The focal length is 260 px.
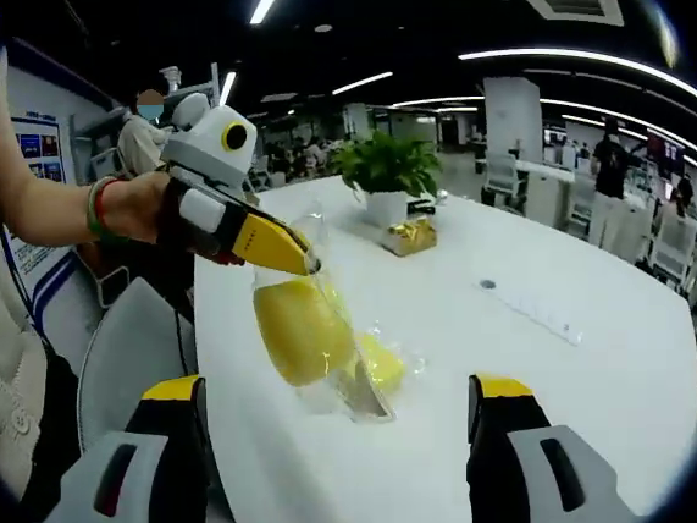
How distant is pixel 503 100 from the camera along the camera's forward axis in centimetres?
396.1

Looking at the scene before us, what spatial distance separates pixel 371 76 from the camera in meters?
4.589

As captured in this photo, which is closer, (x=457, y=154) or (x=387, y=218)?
(x=387, y=218)

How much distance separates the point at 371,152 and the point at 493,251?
47.3 centimetres

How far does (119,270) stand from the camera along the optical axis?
4.268 ft

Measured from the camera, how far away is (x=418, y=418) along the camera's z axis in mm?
280

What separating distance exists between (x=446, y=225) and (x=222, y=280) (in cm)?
75.0

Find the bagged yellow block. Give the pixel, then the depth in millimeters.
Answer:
(300, 331), 152 millimeters

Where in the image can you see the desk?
(530, 383)

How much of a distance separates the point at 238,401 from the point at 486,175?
362.5 centimetres

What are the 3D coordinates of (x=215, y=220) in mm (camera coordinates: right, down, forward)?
(-84, -27, 147)

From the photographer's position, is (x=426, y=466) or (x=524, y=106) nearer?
(x=426, y=466)

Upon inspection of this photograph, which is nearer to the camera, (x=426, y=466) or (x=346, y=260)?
(x=426, y=466)

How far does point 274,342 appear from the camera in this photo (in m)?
0.161

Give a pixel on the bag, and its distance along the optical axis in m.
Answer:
(335, 345), 0.153 m

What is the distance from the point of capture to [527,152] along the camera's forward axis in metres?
4.049

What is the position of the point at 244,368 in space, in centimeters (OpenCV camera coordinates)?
(-17.2, 17.8, 37.8)

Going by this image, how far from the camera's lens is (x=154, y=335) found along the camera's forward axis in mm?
349

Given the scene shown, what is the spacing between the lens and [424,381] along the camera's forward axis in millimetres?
333

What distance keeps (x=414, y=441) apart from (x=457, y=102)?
646.0cm
